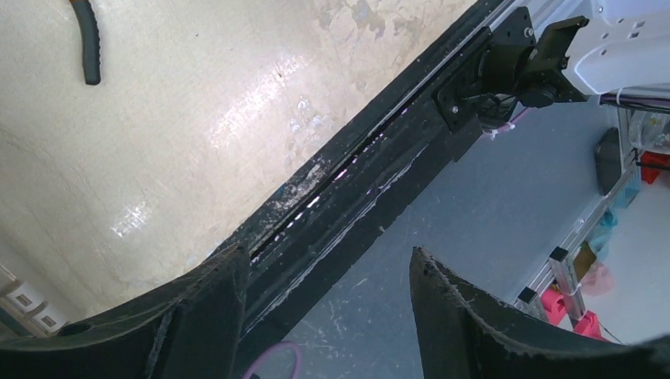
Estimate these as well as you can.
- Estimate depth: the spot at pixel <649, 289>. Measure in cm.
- 208.8 centimeters.
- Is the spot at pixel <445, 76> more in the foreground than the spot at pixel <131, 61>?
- No.
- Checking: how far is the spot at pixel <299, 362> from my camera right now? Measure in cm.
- 50.8 centimeters.
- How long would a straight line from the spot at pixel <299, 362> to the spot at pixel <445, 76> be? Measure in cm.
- 41.3 centimeters.
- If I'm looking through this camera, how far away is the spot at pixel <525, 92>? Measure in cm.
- 44.6 centimeters.
